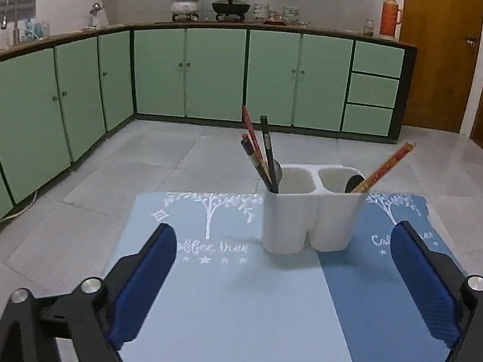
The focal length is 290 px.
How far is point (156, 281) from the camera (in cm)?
9.2
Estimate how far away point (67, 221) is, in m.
1.037
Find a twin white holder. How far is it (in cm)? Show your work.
Position in the image: (310, 203)
Endpoints: (263, 209), (359, 209)
Span in the image = 359 - 263 = 96 px
Actual span ~ 13.9 cm
Distance = focal length * actual span / span in the image = 290 * 13.9 / 96 = 42.0 cm
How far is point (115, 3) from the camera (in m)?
2.241
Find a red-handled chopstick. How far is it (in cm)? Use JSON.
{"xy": [391, 162], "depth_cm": 34.8}
